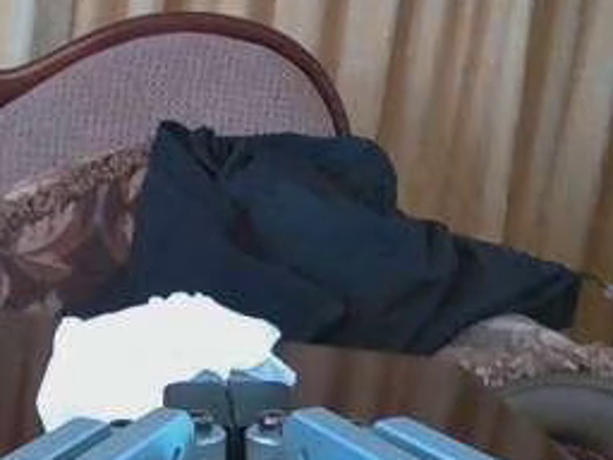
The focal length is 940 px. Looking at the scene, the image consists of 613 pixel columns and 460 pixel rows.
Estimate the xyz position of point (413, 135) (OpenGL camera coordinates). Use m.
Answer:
(0.267, 0.245, -2.460)

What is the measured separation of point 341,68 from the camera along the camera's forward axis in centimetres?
235.1

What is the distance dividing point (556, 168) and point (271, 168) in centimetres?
154.6

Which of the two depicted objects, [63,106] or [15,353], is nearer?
[15,353]

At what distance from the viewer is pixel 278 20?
231.5cm

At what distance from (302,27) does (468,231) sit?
26.39 inches

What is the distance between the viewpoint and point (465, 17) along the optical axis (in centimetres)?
245.4

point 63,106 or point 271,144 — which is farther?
point 63,106

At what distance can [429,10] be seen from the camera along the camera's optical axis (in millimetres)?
2406

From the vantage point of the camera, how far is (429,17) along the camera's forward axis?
7.904 feet

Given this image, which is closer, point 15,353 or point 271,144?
point 15,353

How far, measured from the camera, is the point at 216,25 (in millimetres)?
1740

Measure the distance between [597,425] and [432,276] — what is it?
0.23 meters

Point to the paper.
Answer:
[140,353]

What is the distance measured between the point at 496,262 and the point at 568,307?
0.587 ft

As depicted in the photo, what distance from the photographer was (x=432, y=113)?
2.47m

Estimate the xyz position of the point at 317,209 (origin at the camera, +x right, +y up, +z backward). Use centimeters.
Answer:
(1.1, 2.5, -114.0)

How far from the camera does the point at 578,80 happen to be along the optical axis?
8.415ft
